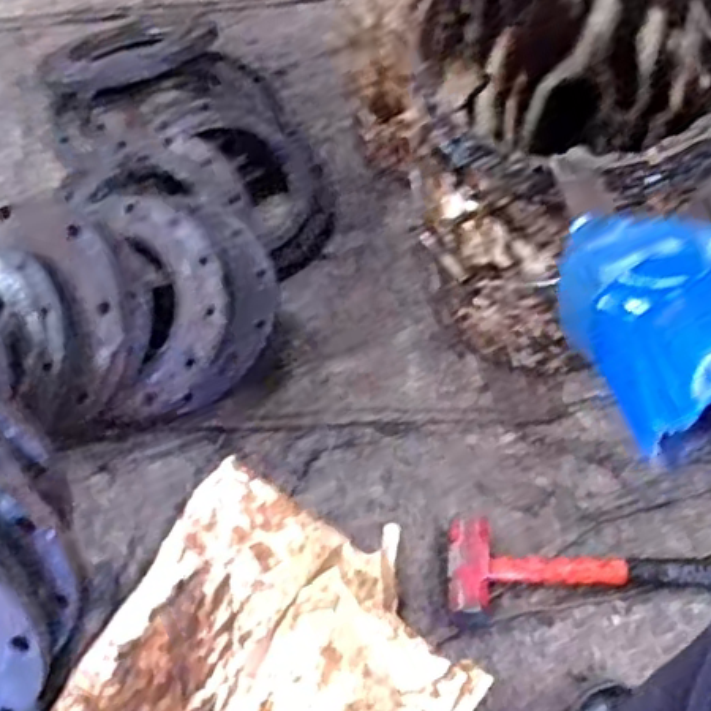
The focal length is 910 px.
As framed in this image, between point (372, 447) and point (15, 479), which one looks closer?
point (15, 479)

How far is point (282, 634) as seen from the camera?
0.786 meters

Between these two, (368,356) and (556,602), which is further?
(368,356)

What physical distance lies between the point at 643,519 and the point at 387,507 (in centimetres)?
25.5

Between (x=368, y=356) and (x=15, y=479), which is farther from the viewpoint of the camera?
(x=368, y=356)

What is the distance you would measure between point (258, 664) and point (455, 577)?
0.196m

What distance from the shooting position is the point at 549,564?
0.822 metres

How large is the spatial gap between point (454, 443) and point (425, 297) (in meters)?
0.188

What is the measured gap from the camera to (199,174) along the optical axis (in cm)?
105.1

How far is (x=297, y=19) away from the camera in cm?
130.3

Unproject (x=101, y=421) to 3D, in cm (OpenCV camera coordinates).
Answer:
(-25.4, 7.1, 93.2)

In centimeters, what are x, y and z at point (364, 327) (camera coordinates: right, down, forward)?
(1.1, -2.5, 102.8)

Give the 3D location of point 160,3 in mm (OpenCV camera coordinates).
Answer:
(-255, -455, 1302)

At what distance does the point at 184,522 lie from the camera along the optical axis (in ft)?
2.802

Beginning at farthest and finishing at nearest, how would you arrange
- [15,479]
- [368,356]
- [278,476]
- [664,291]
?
1. [368,356]
2. [278,476]
3. [15,479]
4. [664,291]

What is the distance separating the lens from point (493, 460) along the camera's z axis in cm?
92.4

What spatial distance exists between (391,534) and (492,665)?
0.154 m

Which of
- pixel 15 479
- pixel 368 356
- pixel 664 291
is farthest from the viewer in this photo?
pixel 368 356

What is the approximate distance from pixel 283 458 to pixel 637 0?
556mm

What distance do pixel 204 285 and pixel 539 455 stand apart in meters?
0.385

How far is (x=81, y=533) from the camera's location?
87.2 centimetres

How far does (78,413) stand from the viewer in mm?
888

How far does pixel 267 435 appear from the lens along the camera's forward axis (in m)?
0.945
